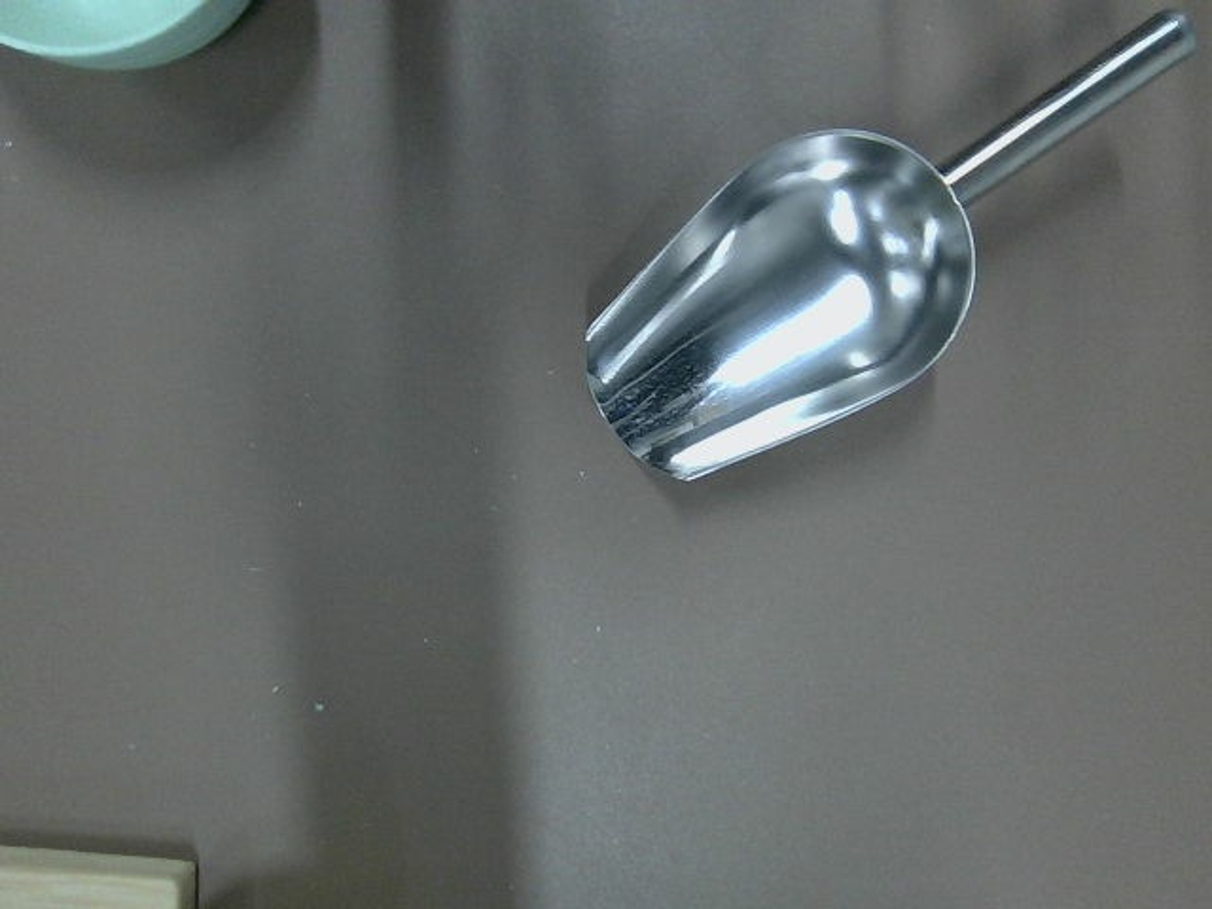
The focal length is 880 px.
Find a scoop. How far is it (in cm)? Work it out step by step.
Location: (786, 305)
Opposite edges: (829, 131), (965, 313)
Size in the image = √((965 - 829)² + (313 - 131)²) = 227 px
Actual size ≈ 8.1 cm
Depth = focal length × actual size / size in the image = 880 × 8.1 / 227 = 31.4 cm
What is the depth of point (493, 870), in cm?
35.6
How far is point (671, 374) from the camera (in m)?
0.337
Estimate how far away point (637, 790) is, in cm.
35.5
